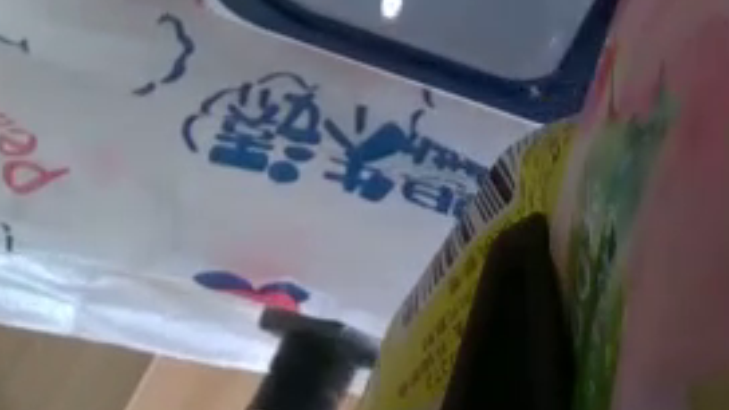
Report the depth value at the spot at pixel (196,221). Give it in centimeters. Roughly 26.8 cm
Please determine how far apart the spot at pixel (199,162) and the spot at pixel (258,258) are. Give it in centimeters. Roughly 4.0 cm
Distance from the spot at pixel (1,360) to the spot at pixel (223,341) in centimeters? Roughly 43.2 cm
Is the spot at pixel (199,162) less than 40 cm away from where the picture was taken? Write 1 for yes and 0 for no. 1
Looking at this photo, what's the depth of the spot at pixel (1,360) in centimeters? Roughly 76.4 cm
